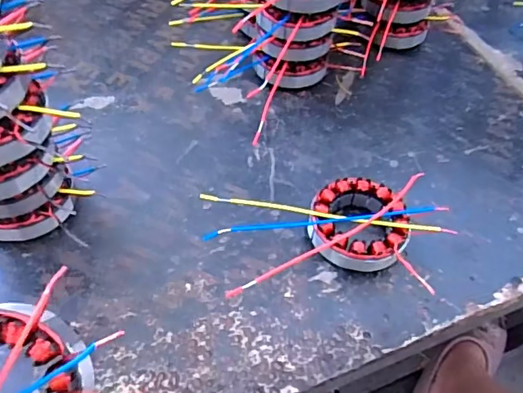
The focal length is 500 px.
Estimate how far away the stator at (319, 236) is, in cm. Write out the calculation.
Opposite edges: (205, 239), (425, 226)
True size ≈ 19.4 cm
Size in pixels = sqrt((425 - 205)^2 + (239 - 226)^2) = 220 px
Depth = focal length * true size / size in pixels = 500 * 19.4 / 220 = 44.1 cm
